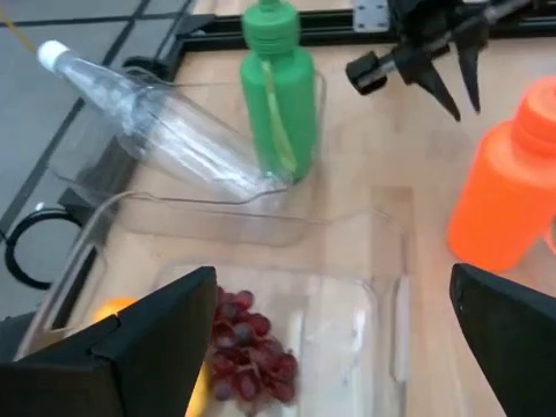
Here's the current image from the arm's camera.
The point at <349, 58> or the point at <397, 275>, farther from camera?
The point at <349, 58>
The point at <531, 17> or the point at <387, 255>, farther from camera?
The point at <531, 17>
What's the z-distance of the point at <350, 314> from the camera?
344 millimeters
camera to the point at <424, 373> distance pls
304 millimeters
What's the distance from my viewpoint to the point at <306, 65>?
339 millimeters
